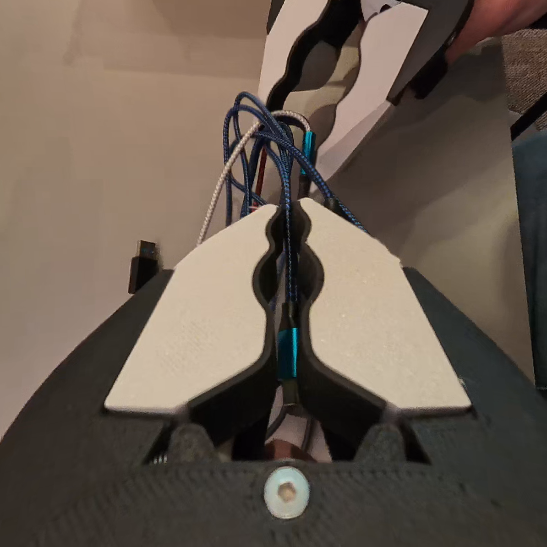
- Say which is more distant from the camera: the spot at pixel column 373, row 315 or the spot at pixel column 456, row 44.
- Looks like the spot at pixel column 456, row 44.
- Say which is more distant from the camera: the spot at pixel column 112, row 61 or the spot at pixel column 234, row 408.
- Looks like the spot at pixel column 112, row 61.
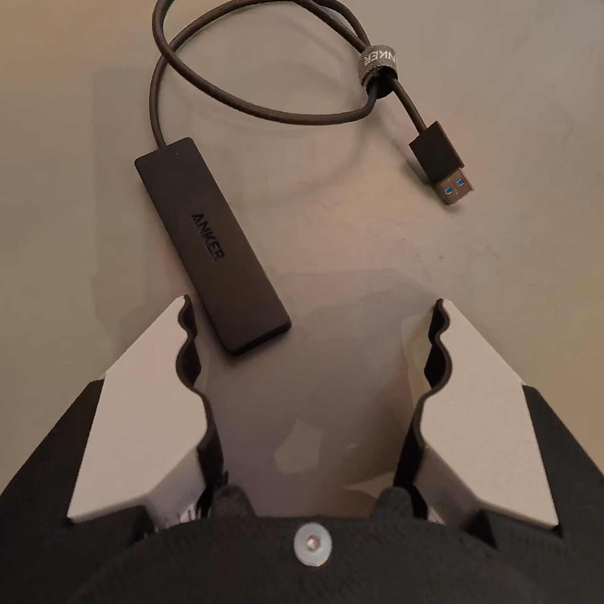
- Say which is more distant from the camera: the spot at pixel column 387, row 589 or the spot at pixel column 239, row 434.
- Looks like the spot at pixel column 239, row 434.
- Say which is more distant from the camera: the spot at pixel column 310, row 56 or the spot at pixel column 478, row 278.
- Looks like the spot at pixel column 310, row 56.
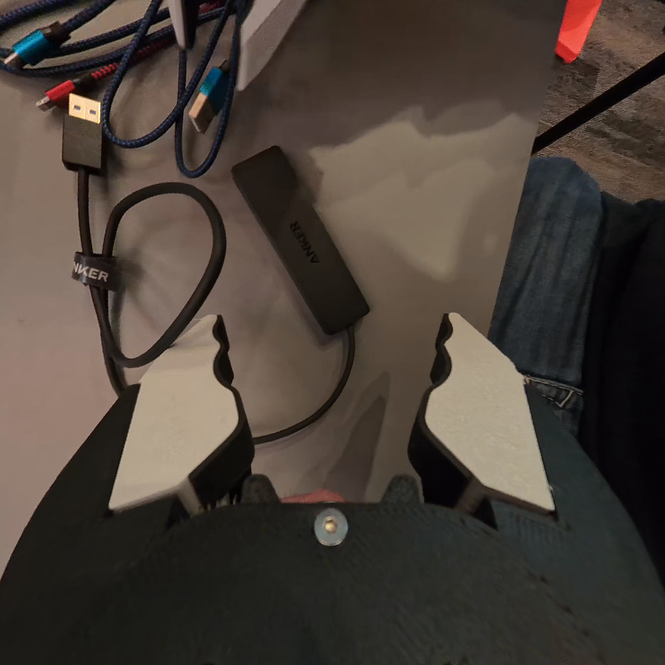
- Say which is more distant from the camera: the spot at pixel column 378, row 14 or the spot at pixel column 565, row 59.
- Looks like the spot at pixel column 565, row 59.
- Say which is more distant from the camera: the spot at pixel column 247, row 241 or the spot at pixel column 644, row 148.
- Looks like the spot at pixel column 644, row 148.
